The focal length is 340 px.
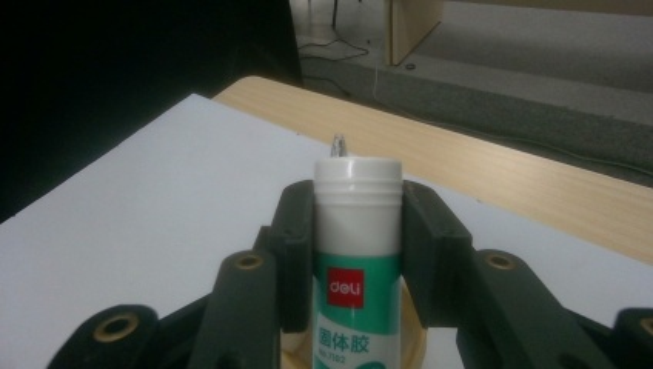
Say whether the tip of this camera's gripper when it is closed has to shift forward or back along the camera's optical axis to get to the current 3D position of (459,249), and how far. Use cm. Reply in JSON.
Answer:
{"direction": "back", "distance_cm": 4.9}

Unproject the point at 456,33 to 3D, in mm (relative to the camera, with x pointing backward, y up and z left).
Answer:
(-1827, 832, -717)

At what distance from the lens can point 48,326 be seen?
26.0 centimetres

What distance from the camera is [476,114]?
1463mm

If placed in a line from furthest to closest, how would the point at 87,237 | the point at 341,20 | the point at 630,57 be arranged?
the point at 341,20, the point at 630,57, the point at 87,237

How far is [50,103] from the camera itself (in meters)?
0.838

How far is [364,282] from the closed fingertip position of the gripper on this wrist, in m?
0.040

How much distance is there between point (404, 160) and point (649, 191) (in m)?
0.211

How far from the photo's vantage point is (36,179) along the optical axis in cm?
85.1

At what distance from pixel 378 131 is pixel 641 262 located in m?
0.256

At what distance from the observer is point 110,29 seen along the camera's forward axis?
90.8cm

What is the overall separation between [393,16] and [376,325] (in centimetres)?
166.8

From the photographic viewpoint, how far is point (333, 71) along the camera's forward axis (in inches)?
69.36

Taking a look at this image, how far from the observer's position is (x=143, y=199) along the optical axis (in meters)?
0.342

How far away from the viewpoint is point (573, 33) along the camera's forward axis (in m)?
1.675

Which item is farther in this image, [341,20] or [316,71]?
[341,20]

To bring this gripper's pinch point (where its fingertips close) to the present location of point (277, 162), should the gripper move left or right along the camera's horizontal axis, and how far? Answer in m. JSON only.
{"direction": "left", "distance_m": 0.059}

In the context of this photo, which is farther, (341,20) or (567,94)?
(341,20)

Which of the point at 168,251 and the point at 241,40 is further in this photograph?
the point at 241,40

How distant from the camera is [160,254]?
0.291 m

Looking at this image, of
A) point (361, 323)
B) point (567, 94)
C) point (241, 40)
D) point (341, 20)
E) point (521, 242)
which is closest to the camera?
point (361, 323)

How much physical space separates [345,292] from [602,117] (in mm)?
1582

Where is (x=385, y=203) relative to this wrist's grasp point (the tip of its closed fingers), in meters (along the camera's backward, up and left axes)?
(0.035, 0.002, -0.005)

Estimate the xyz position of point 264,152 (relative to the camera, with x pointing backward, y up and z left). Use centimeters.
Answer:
(-36.3, 3.4, 6.7)

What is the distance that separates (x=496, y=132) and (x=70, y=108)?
149.8cm

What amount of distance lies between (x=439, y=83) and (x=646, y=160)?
801 millimetres

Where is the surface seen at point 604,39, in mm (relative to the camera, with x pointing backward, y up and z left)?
(-1604, 702, -1343)
